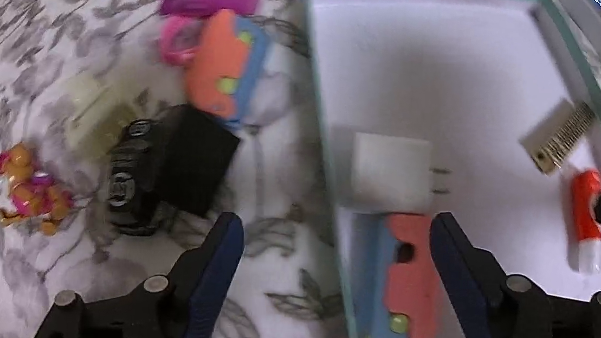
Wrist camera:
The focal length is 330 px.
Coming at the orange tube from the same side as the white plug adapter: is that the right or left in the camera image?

left

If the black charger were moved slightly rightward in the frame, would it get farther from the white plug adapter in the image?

no

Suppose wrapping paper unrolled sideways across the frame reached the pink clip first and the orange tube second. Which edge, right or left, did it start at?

left

